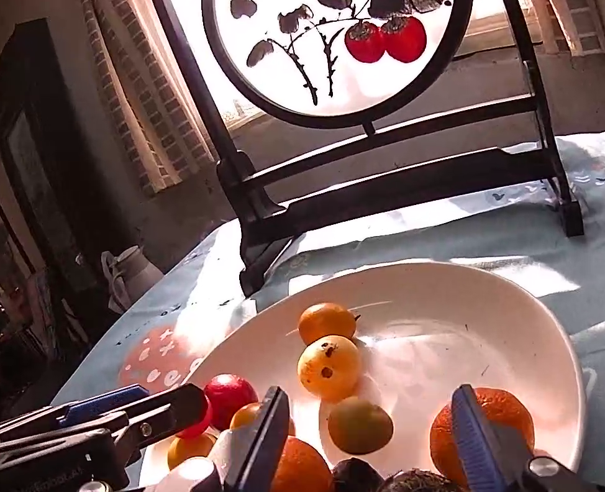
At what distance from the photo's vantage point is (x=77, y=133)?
4.557 feet

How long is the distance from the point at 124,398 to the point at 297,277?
22.5cm

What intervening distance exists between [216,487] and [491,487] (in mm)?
63

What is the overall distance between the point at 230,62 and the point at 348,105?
162mm

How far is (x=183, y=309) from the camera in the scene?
18.08 inches

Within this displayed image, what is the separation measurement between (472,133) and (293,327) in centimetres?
77.7

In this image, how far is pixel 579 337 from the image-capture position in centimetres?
17.5

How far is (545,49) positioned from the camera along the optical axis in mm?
640

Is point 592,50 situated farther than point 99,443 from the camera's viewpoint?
Yes

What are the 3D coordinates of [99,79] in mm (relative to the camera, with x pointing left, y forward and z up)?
(666, 1015, 542)

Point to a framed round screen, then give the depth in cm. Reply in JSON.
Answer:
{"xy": [338, 5], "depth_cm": 31.5}

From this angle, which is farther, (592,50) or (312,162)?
(592,50)

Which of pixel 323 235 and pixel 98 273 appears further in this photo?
pixel 98 273

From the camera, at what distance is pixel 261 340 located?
289 millimetres

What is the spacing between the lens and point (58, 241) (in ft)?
4.97

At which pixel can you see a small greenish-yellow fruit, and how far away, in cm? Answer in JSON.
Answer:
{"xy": [360, 423], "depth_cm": 15.8}

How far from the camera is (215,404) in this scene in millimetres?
215

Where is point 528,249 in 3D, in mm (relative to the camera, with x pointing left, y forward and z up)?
(-182, 271, 2)

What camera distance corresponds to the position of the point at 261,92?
0.42 metres
